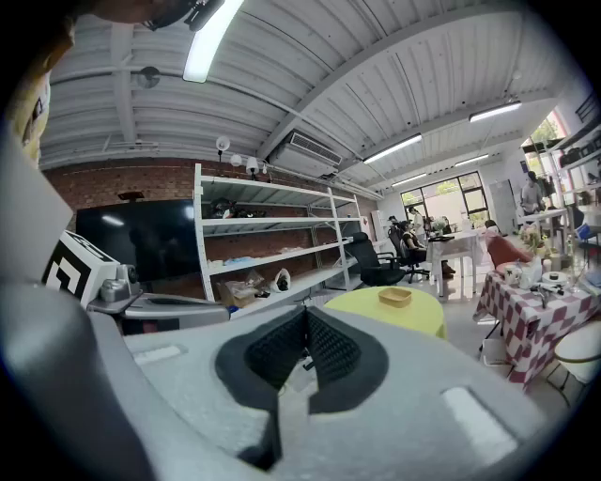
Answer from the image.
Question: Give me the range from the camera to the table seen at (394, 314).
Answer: In camera coordinates, the table seen at (394, 314) has a depth of 54 centimetres.

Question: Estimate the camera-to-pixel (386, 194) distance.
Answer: The range from the camera to pixel (386, 194) is 557 centimetres.

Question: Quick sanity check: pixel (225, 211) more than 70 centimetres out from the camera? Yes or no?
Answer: yes

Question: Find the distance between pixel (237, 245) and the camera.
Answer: Pixel (237, 245) is at a depth of 188 centimetres.

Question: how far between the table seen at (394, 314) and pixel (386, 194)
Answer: The distance of the table seen at (394, 314) from pixel (386, 194) is about 636 centimetres.

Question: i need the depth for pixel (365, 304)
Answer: Pixel (365, 304) lies at roughly 70 centimetres from the camera.

